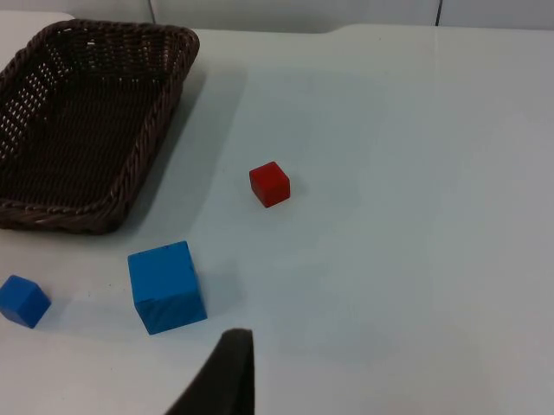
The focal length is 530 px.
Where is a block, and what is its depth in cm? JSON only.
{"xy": [164, 281], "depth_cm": 40.7}
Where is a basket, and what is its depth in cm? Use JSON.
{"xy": [91, 91], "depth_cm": 64.8}
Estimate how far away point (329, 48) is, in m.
0.691
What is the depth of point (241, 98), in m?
0.632
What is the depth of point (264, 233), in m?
0.498
